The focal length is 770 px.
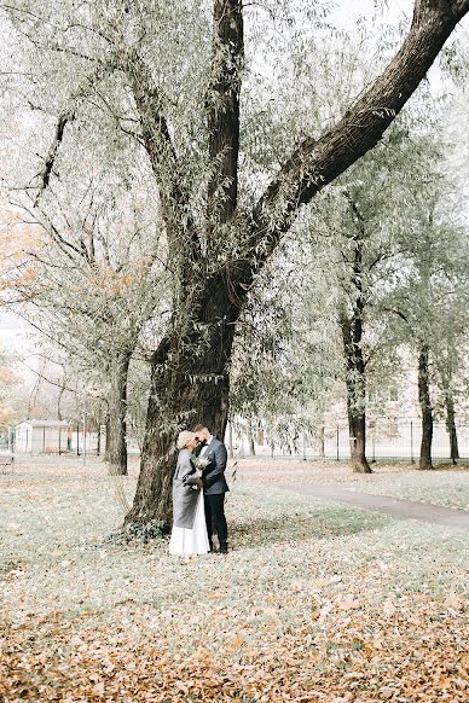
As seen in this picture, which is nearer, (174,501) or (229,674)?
(229,674)

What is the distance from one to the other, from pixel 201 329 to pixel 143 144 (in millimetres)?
2894

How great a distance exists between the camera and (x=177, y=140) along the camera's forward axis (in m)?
11.1

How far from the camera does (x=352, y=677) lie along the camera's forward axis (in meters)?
5.44

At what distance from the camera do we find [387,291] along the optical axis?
27009 millimetres

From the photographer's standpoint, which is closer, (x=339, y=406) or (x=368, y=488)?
(x=368, y=488)

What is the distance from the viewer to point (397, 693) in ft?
16.7

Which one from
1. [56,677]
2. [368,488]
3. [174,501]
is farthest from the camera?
[368,488]

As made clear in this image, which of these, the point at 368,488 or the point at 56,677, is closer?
the point at 56,677

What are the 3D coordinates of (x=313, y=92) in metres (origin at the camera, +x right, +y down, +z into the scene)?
(1.28, -4.18, 12.41)

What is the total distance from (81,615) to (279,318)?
17.8ft

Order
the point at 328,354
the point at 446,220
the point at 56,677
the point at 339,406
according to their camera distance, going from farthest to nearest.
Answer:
the point at 339,406 > the point at 446,220 > the point at 328,354 > the point at 56,677

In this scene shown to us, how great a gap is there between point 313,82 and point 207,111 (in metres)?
2.97

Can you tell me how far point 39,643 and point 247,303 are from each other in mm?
5987

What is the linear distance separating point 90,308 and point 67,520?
4041 millimetres

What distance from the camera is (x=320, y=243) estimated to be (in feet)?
40.4

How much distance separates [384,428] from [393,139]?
3277 cm

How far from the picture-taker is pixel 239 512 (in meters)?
15.3

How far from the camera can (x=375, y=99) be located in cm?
1035

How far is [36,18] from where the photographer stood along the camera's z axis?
449 inches

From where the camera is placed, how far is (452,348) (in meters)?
27.9

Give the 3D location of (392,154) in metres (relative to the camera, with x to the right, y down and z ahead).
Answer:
(2.88, -3.61, 14.03)

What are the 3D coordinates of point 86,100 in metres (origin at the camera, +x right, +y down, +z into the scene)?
(-2.20, -3.73, 11.45)
